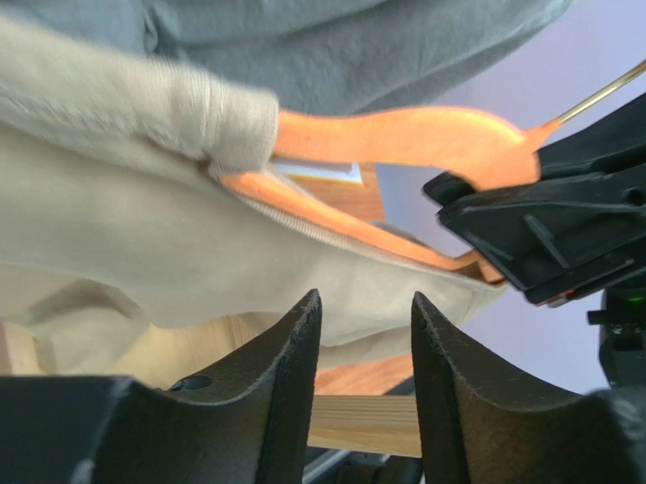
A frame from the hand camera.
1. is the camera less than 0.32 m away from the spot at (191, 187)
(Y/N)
Y
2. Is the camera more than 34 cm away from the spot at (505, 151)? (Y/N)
N
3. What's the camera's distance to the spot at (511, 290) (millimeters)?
It's about 736 mm away.
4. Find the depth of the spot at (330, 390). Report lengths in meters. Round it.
Depth: 0.65 m.
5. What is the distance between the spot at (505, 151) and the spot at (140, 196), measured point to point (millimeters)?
About 116 mm.
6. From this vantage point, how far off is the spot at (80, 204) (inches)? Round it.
It's 5 in away.
